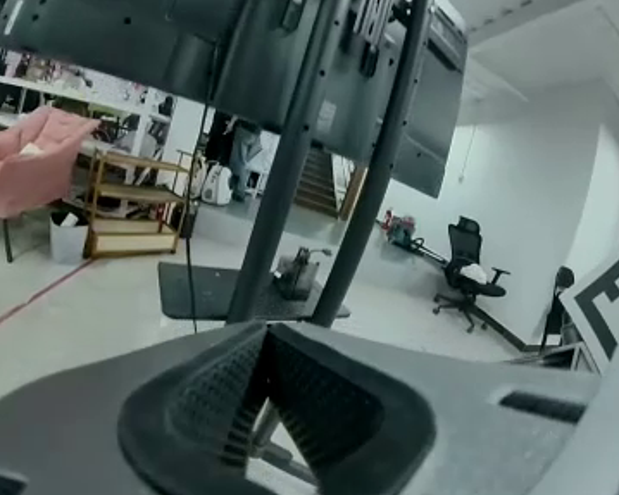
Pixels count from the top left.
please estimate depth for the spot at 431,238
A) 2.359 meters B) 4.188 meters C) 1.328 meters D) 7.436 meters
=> B
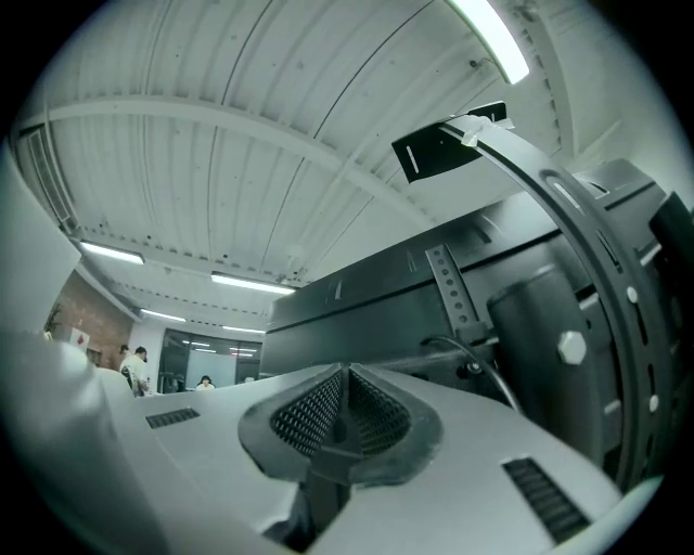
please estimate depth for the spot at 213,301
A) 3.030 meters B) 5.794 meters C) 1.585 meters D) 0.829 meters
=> A
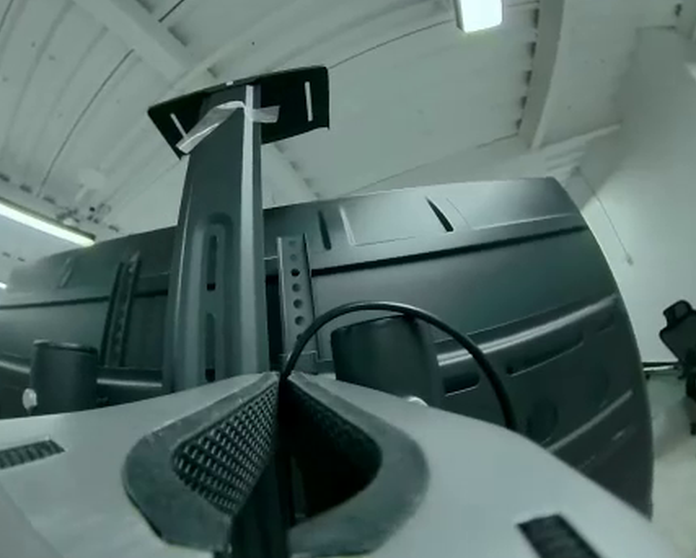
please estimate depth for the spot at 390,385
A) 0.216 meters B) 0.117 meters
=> B
